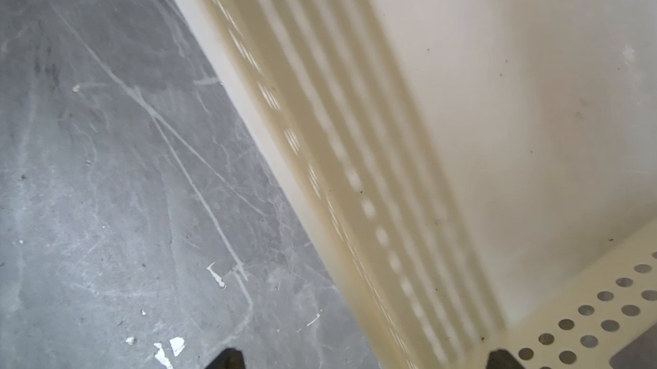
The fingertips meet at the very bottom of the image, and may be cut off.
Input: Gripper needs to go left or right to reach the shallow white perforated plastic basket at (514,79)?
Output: right
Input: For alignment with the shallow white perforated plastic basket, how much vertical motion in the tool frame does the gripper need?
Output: 55 mm up
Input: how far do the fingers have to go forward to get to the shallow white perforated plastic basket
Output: roughly 132 mm
